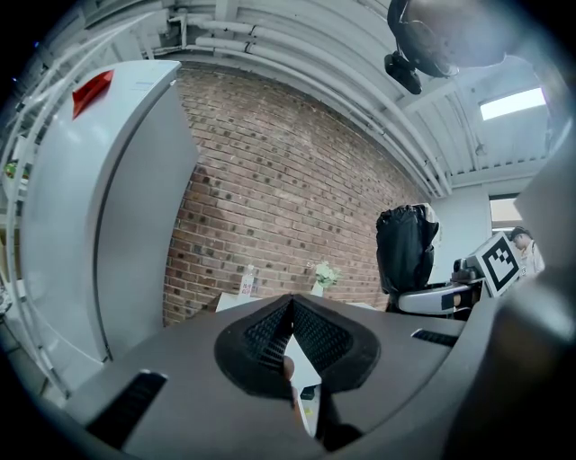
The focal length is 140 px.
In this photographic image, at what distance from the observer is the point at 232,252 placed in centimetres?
75.7

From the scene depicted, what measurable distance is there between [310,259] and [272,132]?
0.947m

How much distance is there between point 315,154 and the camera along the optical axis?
966mm

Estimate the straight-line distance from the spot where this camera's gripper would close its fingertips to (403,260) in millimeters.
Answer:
161

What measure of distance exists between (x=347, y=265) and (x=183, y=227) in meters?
1.196

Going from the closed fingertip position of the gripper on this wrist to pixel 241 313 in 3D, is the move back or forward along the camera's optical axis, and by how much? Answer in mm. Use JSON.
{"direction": "back", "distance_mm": 33}

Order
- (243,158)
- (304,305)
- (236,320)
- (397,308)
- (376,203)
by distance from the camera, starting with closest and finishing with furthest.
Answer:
(236,320) < (304,305) < (397,308) < (243,158) < (376,203)

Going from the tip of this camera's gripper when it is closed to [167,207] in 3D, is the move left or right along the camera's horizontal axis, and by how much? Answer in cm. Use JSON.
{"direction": "left", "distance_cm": 54.0}

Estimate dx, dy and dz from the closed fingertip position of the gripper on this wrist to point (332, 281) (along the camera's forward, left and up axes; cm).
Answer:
(65.7, -25.5, -26.5)

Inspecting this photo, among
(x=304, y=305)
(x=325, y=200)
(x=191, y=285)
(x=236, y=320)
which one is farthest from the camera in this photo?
(x=325, y=200)

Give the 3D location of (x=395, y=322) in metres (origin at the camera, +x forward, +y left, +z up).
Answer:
(0.055, -0.059, -0.053)

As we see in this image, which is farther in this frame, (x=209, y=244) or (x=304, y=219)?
(x=304, y=219)

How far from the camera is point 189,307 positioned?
65.0cm

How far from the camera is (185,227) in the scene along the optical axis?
2.184ft

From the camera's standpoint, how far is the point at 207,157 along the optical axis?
70.4cm

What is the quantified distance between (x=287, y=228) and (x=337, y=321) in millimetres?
813

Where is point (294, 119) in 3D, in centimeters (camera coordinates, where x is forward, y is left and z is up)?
(91.2, -4.8, 86.9)

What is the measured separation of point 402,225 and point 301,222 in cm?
75.5

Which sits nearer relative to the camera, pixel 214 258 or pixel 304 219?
pixel 214 258

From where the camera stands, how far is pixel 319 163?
974 mm

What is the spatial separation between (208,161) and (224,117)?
363 mm

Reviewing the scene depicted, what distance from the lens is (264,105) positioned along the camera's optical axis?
2.707 feet

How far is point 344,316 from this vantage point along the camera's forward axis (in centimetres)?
7.0

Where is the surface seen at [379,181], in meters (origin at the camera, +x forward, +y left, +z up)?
(1.237, -0.952, 0.496)

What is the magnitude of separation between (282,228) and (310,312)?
30.94 inches

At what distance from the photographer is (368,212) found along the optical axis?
1153 millimetres

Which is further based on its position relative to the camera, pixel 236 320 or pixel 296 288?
pixel 296 288
